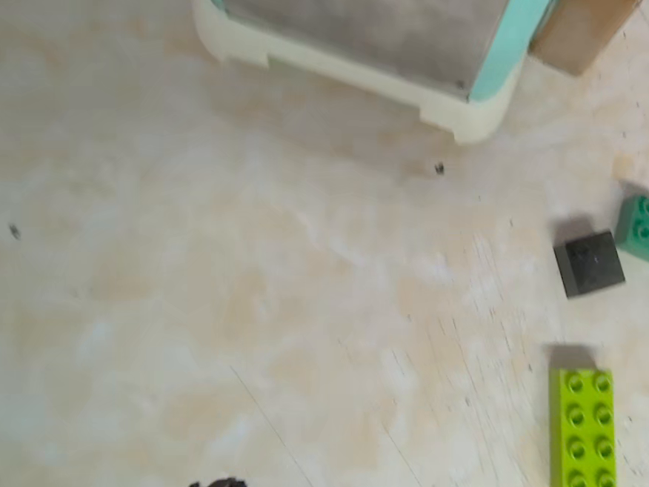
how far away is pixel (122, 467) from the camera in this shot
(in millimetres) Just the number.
279

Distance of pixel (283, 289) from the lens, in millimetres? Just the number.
288

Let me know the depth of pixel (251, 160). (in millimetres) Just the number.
301

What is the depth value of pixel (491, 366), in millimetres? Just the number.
272

